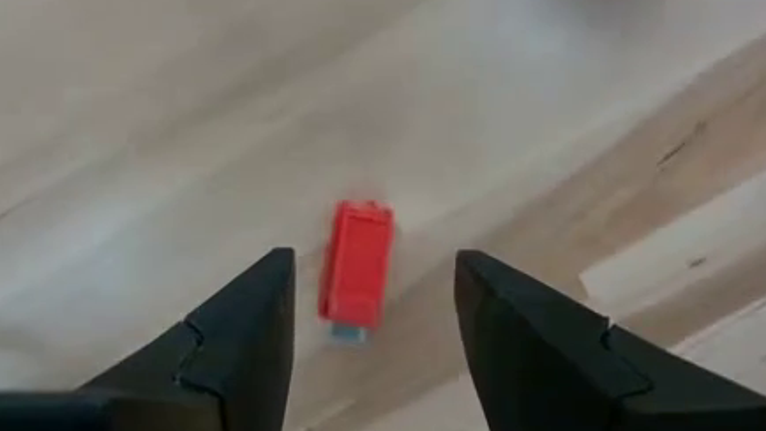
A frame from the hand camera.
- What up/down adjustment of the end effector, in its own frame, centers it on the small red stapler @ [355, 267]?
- down 3.0cm
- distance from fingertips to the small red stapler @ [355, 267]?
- roughly 7.0cm
